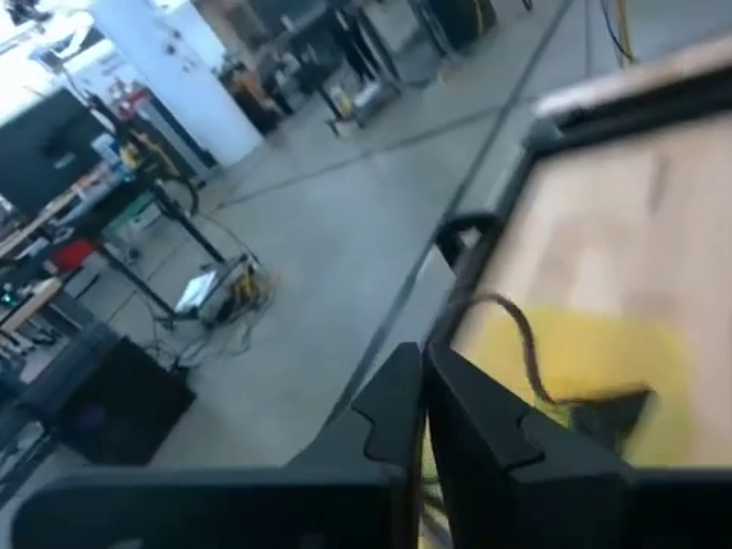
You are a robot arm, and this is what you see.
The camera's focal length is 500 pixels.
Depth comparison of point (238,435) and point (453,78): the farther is point (453,78).
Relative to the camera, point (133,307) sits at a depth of 3.80 m.
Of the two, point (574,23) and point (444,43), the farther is point (444,43).
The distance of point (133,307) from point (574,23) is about 3.80 m.
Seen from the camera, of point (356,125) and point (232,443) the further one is point (356,125).
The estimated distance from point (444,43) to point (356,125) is 1.07 m.
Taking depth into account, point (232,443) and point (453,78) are 3.20 m apart.
